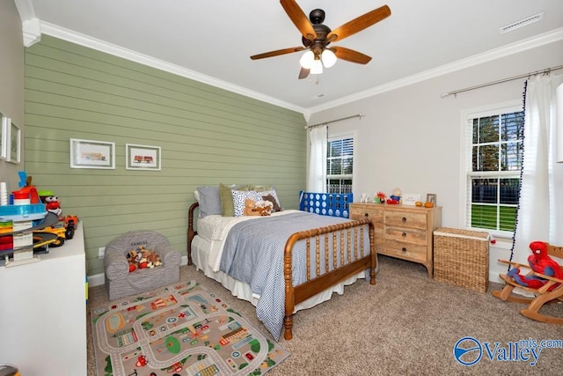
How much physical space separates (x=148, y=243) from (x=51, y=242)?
1858mm

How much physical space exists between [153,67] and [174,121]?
2.36 feet

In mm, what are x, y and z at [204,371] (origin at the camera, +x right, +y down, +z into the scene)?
(-510, 1212, 1591)

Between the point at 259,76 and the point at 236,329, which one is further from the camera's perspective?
the point at 259,76

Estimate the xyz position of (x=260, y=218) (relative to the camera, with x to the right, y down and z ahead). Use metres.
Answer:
(-0.26, 0.39, 3.01)

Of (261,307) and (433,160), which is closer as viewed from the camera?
(261,307)

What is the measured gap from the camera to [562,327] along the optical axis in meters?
2.02

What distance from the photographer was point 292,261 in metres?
2.03

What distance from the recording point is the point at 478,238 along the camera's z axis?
273 centimetres

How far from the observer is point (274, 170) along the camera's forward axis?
4.68 metres

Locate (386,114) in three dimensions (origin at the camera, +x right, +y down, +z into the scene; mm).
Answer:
(1709, -1187, 3906)

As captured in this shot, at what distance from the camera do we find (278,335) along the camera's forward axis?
1861 mm

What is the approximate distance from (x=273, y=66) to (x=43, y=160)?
286cm

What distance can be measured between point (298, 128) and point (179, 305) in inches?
154

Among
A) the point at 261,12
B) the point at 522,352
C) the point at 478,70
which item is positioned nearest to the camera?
the point at 522,352

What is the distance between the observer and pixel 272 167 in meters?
4.64

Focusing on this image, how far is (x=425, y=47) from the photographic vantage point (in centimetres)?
280

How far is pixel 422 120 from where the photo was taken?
353 centimetres

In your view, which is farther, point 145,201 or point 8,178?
point 145,201

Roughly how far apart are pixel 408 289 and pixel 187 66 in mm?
4046

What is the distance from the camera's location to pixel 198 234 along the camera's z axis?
3451mm

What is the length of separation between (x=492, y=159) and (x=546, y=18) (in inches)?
58.4

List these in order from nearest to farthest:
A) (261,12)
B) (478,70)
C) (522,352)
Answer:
(522,352) → (261,12) → (478,70)
